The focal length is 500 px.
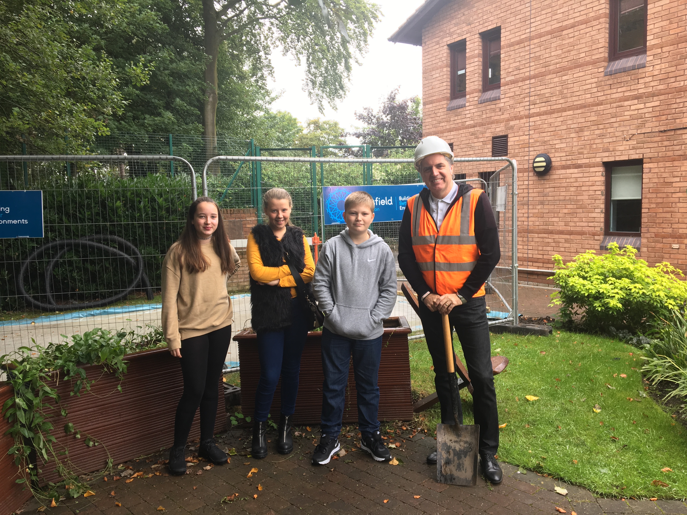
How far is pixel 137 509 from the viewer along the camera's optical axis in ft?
10.3

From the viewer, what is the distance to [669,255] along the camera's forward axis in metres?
9.62

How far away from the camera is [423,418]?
4402mm

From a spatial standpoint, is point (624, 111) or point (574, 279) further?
point (624, 111)

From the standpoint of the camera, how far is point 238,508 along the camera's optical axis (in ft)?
10.3

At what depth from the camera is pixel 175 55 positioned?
1908cm

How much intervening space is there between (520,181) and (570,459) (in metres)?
9.69

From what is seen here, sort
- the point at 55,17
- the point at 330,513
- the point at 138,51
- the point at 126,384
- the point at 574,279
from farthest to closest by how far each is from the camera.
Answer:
the point at 138,51 → the point at 55,17 → the point at 574,279 → the point at 126,384 → the point at 330,513

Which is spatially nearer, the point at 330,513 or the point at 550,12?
the point at 330,513

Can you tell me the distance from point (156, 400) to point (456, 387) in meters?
2.27

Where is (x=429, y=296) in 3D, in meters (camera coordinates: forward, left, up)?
(3.44, -0.59, -0.27)

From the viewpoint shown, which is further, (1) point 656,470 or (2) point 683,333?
(2) point 683,333

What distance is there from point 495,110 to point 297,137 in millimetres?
44018

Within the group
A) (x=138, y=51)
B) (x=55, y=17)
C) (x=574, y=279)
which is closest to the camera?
(x=574, y=279)

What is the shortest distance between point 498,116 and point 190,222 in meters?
10.9

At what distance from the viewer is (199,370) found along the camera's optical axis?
352cm

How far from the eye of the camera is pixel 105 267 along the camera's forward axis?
5.86 meters

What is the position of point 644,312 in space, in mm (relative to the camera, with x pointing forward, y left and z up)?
(6770, -4083, -747)

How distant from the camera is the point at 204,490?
3.35m

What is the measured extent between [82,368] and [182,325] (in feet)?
2.49

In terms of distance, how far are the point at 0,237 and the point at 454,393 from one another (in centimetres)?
424

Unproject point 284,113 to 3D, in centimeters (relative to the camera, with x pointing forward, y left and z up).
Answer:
(5531, 654, 1593)

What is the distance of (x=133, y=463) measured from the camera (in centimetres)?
370
